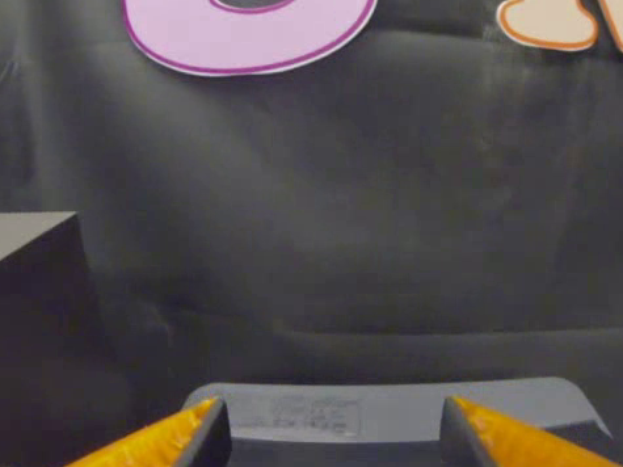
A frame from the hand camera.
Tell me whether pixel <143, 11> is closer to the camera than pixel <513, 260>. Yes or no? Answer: yes
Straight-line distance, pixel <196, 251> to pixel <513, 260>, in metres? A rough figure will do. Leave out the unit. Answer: 0.25
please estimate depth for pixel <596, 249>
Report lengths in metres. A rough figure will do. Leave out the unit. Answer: 0.30
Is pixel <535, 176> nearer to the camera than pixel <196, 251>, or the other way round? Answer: pixel <535, 176>
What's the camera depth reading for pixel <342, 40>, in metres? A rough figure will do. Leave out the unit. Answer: 0.26
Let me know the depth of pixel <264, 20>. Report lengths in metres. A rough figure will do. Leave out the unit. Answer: 0.26
